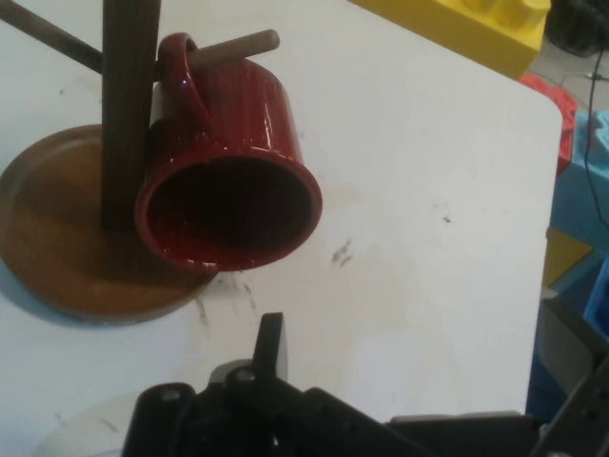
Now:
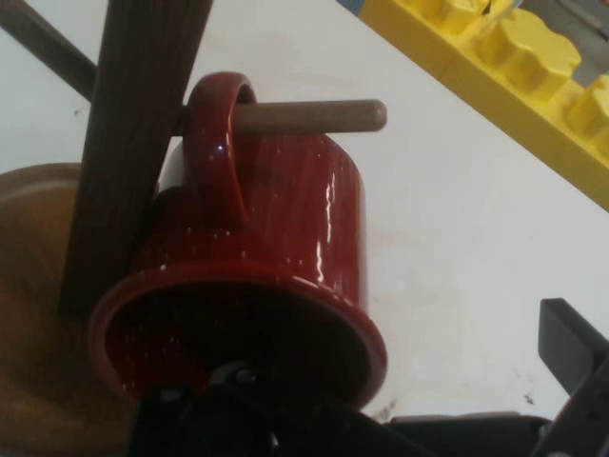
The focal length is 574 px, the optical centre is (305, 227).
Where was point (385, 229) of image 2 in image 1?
[319, 126]
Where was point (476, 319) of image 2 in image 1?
[400, 174]
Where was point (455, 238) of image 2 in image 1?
[375, 120]
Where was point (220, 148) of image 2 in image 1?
[184, 82]
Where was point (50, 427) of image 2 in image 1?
[123, 295]
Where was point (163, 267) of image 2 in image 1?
[171, 160]
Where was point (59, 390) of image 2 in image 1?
[121, 273]
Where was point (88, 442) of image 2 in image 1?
[149, 299]
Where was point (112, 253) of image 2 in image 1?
[132, 171]
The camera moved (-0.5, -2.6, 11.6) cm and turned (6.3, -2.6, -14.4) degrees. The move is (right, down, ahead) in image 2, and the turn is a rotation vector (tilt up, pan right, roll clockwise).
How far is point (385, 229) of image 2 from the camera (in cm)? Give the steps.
Same point in image 1: (319, 126)
Lens distortion: small
Corrected for the turn = (319, 126) rotated by (-6.3, 2.6, 14.4) degrees = (361, 199)
Shift in y = 199 − 229 = -30 px
Pixels from centre = 199 − 227 = -28 px
Depth = (focal length × move down − pixels from centre × move ahead) ÷ shift = (574 × (-2.6) − (-28) × 11.6) ÷ (-30) = (-1492.4 − (-324.8)) ÷ (-30) = -1167.6 ÷ (-30) = 38.9 cm
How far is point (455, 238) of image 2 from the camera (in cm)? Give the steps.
Same point in image 1: (375, 120)
Lens distortion: small
Corrected for the turn = (375, 120) rotated by (-6.3, 2.6, 14.4) degrees = (417, 207)
Shift in x = 417 − 455 = -38 px
Pixels from centre = 417 − 305 = 112 px
Depth = (focal length × move right − pixels from centre × move ahead) ÷ shift = (574 × (-0.5) − 112 × 11.6) ÷ (-38) = (-287 − 1299.2) ÷ (-38) = -1586.2 ÷ (-38) = 41.7 cm
